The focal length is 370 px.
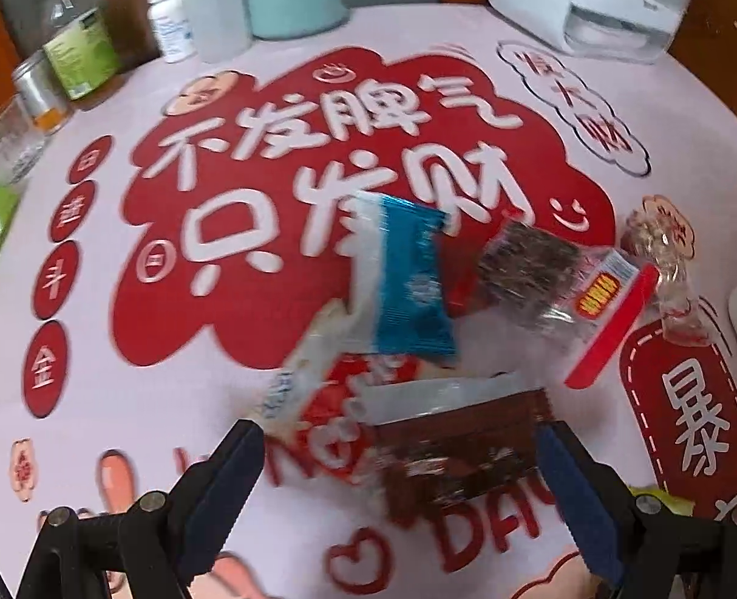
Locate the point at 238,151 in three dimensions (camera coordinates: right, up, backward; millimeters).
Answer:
(-91, 103, -235)

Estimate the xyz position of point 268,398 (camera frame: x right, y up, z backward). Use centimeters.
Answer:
(-4.1, -3.9, -14.4)

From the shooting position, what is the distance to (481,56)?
0.981 feet

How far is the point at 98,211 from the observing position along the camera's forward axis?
22.2 centimetres

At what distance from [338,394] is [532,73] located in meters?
0.34

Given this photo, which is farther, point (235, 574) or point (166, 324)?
point (166, 324)

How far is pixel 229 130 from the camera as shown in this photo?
0.816 feet

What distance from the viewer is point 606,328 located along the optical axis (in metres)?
0.13

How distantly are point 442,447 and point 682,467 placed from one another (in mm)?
139

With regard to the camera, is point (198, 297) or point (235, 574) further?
point (198, 297)

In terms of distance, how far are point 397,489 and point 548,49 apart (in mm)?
451

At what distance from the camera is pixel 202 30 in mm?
283

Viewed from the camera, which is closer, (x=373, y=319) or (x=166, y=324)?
(x=373, y=319)

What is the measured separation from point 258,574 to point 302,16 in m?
0.45

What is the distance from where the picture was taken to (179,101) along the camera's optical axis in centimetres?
28.1

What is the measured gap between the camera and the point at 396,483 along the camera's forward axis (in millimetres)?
128

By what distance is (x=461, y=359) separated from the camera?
163mm

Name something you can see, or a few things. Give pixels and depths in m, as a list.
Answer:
- brown snack pack (459, 446): 0.132 m
